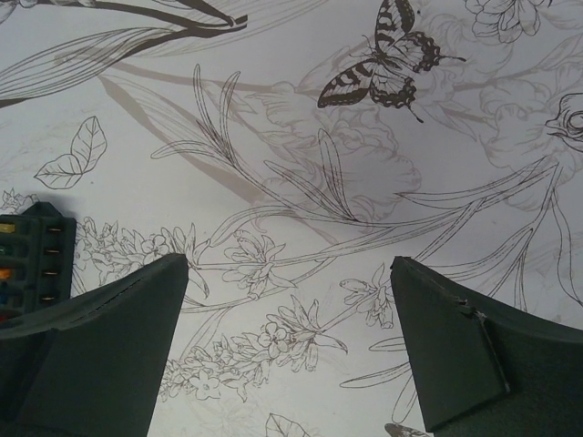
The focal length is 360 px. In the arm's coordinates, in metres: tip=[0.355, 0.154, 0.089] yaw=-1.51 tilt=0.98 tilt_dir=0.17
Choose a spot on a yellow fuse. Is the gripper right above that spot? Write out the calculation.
Yellow fuse: pixel (6, 228)
Going straight down, the gripper lands at: (306, 260)
Offset right in the image: about -0.190 m
Offset up in the image: about 0.021 m
Image right, in the arm's axes = (cos(yaw), sin(yaw)) = (cos(-1.51), sin(-1.51)) = (0.061, -0.998)
Image up, in the arm's axes = (-sin(yaw), cos(yaw)) = (0.998, 0.061)
Move = offset right * image right + offset up * image up = -0.190 * (0.061, -0.998) + 0.021 * (0.998, 0.061) = (0.009, 0.191) m
Goal = tip + move = (0.355, 0.154) + (0.009, 0.191) = (0.364, 0.345) m
Distance to move = sqrt(0.009^2 + 0.191^2) = 0.191 m
Lined up (within 0.02 m)? 0.191 >= 0.02, so no
